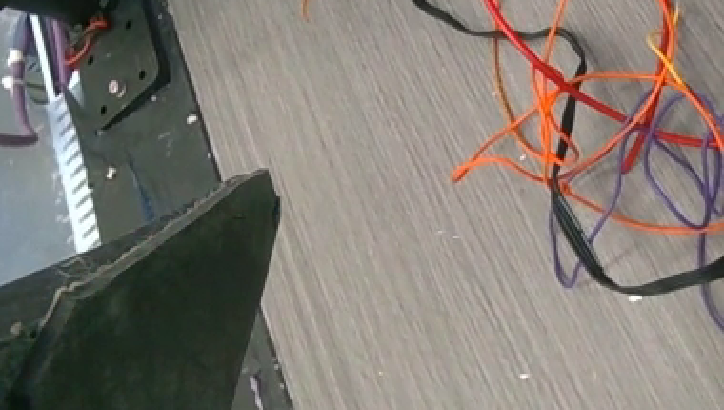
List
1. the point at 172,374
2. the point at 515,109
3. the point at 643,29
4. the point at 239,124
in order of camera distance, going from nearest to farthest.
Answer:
1. the point at 172,374
2. the point at 643,29
3. the point at 515,109
4. the point at 239,124

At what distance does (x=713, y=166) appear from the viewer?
31.0 centimetres

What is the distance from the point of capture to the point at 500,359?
36.7cm

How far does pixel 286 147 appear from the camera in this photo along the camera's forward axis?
46.4 cm

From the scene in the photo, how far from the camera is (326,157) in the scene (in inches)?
17.47

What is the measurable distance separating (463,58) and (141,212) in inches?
9.34

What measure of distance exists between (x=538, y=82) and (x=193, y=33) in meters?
0.248

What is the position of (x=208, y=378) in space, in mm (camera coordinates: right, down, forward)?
(-21, 25, 130)

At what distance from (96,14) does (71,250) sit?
0.499 feet

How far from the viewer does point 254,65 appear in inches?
19.15

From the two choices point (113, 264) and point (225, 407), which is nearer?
point (113, 264)

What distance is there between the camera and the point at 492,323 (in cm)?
37.1

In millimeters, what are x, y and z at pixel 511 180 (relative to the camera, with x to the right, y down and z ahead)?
(68, -11, 370)

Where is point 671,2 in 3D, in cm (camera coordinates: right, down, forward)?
(13.0, -8.4, 32.5)

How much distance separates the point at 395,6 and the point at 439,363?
0.179m

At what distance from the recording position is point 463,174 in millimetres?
357

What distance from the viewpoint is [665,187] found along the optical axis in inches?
12.68

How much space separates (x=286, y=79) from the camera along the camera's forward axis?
18.44 inches

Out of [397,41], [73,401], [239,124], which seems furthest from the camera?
[239,124]

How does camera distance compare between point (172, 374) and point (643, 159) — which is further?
point (643, 159)

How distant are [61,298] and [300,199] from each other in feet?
1.164

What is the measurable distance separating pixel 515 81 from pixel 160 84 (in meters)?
0.251

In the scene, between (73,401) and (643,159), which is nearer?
(73,401)
